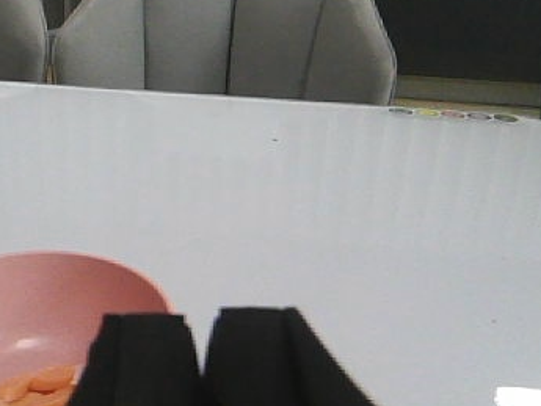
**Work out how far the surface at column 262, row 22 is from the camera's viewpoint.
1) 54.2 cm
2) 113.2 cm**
2

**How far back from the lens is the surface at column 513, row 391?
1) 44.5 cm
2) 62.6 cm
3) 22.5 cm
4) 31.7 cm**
1

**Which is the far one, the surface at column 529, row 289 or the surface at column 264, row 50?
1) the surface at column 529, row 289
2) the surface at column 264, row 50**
2

